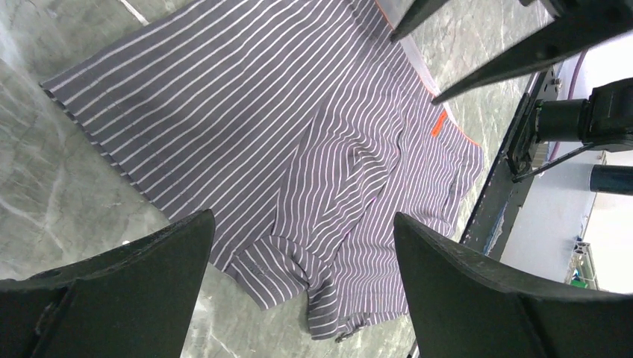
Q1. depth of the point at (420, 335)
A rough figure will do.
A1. About 11 cm

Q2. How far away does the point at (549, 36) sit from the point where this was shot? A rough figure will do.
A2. About 16 cm

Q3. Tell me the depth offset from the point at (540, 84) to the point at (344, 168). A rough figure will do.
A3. About -23 cm

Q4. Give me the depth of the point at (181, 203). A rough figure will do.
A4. About 19 cm

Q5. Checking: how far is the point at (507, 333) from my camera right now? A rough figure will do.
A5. About 6 cm

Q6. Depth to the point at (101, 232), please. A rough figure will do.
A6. About 17 cm

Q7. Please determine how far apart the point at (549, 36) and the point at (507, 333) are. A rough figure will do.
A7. About 16 cm

